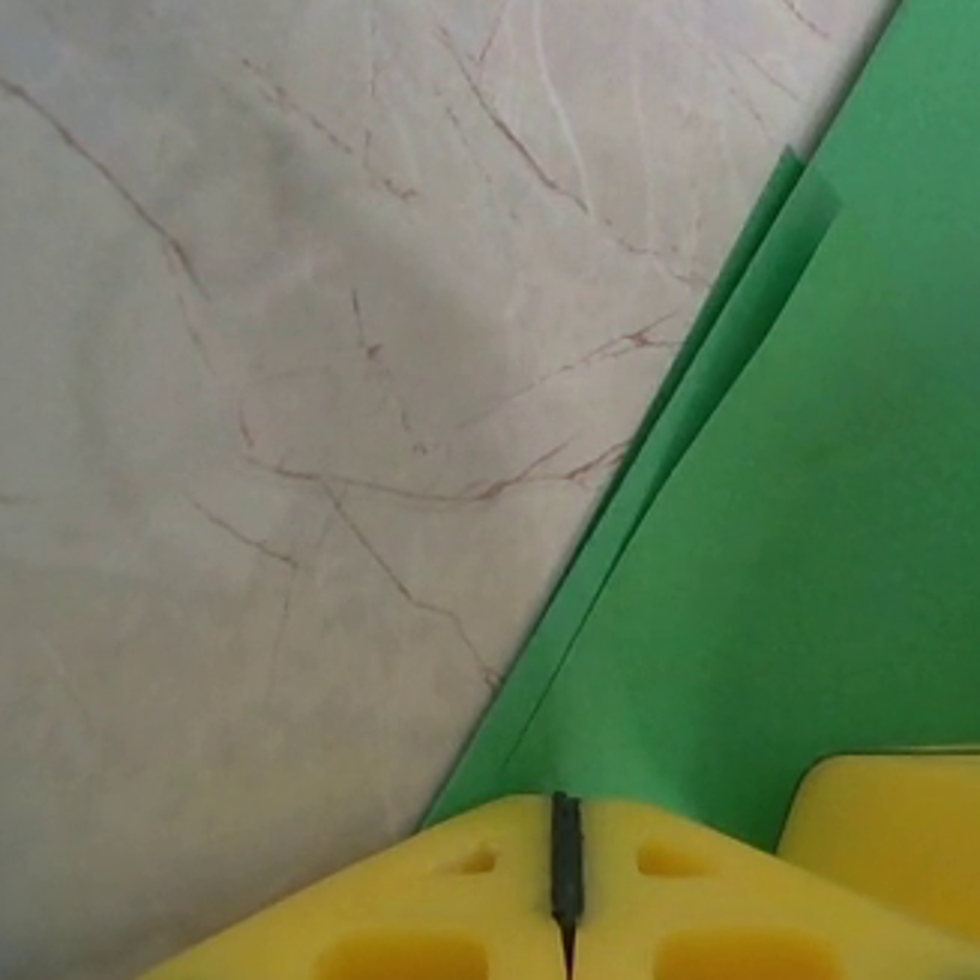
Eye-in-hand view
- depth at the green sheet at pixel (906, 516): 124 millimetres
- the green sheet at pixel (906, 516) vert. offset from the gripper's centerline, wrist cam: 9 millimetres up
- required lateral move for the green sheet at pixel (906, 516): right
